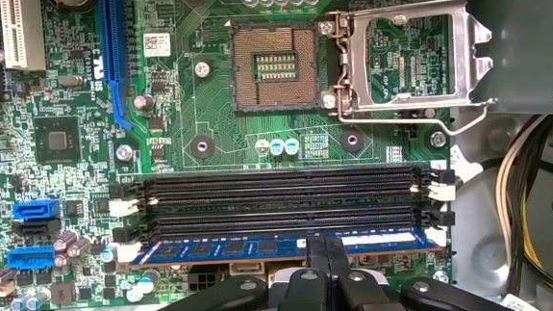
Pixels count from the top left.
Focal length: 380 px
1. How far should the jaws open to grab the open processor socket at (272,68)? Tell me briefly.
Just about 4.0cm.
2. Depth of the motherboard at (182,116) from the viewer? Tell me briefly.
Estimated at 18.9cm.
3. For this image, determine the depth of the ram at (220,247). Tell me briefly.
It's roughly 17.9cm from the lens.
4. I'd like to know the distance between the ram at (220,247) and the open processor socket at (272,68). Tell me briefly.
approx 8.9cm
